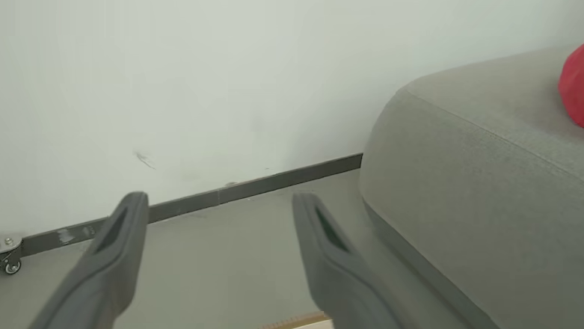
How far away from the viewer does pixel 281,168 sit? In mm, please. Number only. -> 950
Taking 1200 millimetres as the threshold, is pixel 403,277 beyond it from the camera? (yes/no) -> no
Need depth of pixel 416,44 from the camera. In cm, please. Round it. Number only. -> 94
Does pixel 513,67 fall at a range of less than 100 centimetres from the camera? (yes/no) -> yes
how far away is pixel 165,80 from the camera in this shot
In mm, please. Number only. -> 707
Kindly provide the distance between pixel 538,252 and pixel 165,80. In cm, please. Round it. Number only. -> 65
